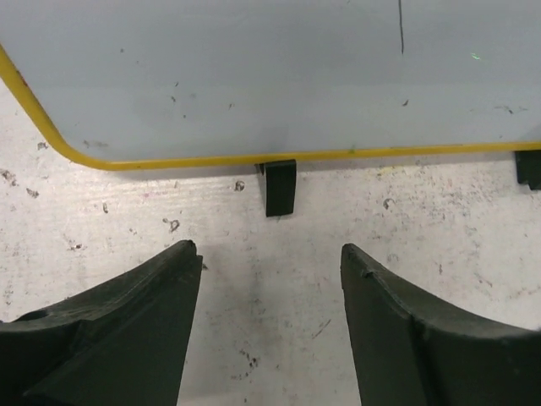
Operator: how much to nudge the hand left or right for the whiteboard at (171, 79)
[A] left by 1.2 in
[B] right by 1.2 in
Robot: A
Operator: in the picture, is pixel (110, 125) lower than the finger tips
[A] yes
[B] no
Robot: B
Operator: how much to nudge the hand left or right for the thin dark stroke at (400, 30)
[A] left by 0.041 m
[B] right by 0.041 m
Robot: B
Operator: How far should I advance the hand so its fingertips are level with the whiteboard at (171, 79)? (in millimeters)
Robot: 23 mm
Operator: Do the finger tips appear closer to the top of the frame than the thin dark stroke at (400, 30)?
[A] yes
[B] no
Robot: B
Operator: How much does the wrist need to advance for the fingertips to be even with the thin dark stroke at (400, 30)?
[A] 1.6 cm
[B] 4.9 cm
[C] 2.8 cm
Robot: C
